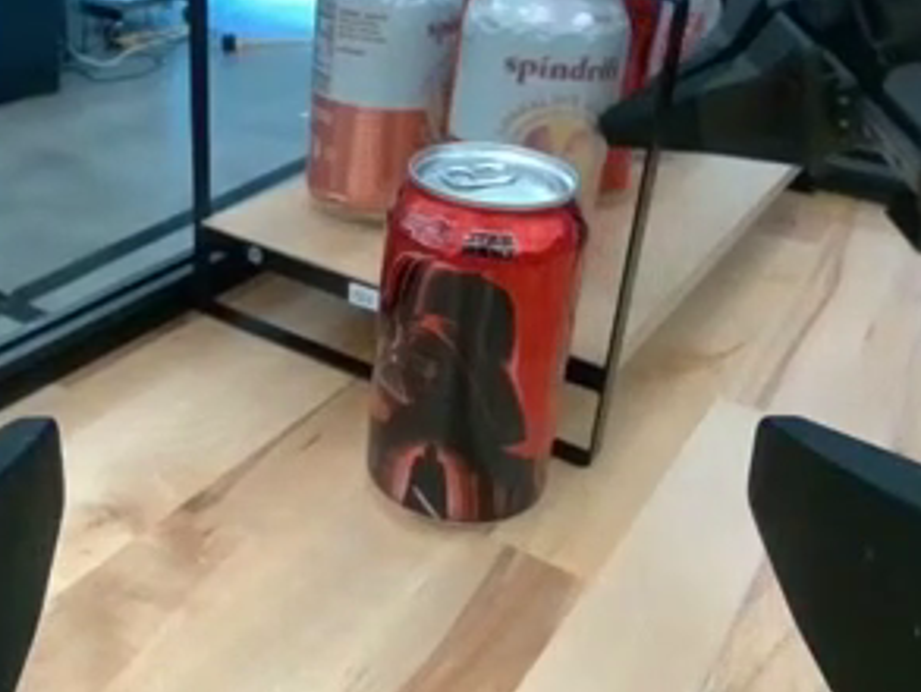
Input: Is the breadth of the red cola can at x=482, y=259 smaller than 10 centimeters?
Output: yes
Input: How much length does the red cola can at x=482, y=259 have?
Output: roughly 12.7 centimeters
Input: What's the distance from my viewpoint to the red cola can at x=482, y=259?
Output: roughly 29.8 centimeters
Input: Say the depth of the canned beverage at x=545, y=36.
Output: roughly 37.7 centimeters
